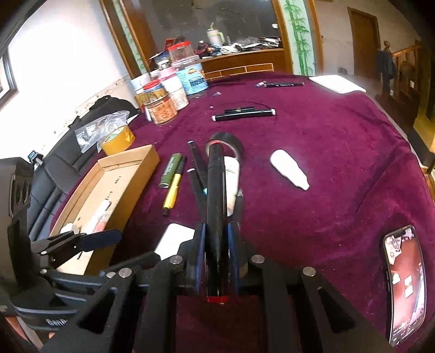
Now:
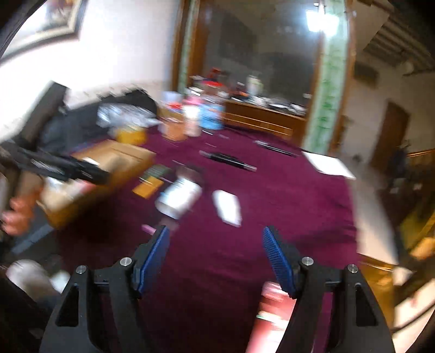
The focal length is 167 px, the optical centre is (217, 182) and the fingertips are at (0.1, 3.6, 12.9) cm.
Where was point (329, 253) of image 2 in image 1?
[405, 179]
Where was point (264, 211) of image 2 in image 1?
[319, 155]
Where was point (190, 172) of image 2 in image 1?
[214, 145]
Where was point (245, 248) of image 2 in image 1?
[337, 211]
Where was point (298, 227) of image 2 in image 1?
[364, 160]
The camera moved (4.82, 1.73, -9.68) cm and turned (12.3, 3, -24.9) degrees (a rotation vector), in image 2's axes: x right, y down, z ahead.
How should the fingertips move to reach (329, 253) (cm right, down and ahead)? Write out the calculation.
Same point in image 1: (405, 179)
Lens distortion: too large to triangulate
Estimated depth ≈ 23.1 cm
Right of the camera ≈ 20.3 cm
Down from the camera ≈ 12.9 cm
From the fingertips = (right, down, depth) − fingertips = (20.3, 12.9, 23.1) − (0.1, 3.6, 12.9) = (20.2, 9.3, 10.2) cm
Would the fingertips close on that exact spot? no
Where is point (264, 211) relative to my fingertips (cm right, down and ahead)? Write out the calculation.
Same point in image 1: (319, 155)
Lens distortion: too large to triangulate
Estimated depth ≈ 32.8 cm
Right of the camera ≈ 9.7 cm
Down from the camera ≈ 5.9 cm
From the fingertips = (right, down, depth) − fingertips = (9.7, 5.9, 32.8) − (0.1, 3.6, 12.9) = (9.6, 2.3, 19.9) cm
Would the fingertips close on that exact spot? no
